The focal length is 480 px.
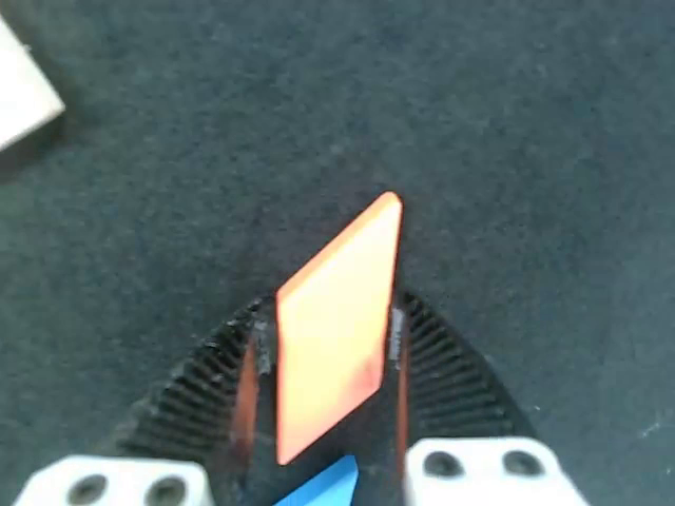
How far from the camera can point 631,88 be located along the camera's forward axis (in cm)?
11.1

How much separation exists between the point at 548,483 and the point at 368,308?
51 mm

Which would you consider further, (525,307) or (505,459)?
(525,307)

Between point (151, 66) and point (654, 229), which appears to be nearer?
point (151, 66)

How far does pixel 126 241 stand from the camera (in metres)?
0.100

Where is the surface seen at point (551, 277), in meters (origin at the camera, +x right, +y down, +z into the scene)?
(0.058, 0.008, 0.128)

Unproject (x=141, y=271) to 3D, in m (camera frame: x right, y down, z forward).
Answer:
(-0.041, 0.005, 0.104)

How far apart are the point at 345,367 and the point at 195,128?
6.5cm

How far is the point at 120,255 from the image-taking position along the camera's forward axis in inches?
3.99

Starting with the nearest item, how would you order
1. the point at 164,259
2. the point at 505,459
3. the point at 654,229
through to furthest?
the point at 505,459, the point at 164,259, the point at 654,229

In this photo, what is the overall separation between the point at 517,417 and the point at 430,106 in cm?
6.4

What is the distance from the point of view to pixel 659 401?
15.7 centimetres

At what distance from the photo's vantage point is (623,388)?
0.151 m

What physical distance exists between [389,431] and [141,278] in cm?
8.1

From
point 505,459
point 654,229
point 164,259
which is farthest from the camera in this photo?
point 654,229

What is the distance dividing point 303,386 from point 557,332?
7.4cm

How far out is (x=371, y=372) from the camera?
0.395ft

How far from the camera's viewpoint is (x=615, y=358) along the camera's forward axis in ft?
0.476

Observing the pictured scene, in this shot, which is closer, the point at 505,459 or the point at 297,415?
the point at 505,459

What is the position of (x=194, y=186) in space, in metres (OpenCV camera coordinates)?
(-0.028, -0.012, 0.099)

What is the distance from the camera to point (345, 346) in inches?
4.52

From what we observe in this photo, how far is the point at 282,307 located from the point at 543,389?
8.7cm

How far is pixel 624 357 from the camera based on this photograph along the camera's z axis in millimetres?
146
